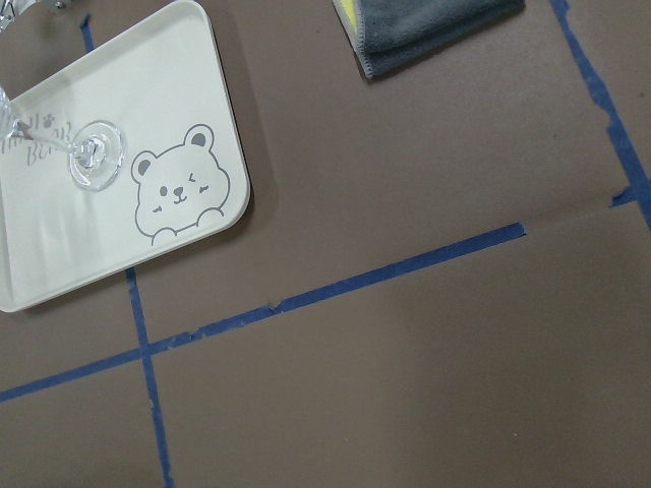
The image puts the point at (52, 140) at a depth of 40.7 centimetres.
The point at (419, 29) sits 33.7 centimetres from the camera.
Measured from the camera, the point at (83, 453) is 42.4 centimetres away.
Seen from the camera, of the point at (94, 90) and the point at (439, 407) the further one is the point at (94, 90).
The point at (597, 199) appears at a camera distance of 29.8 centimetres.
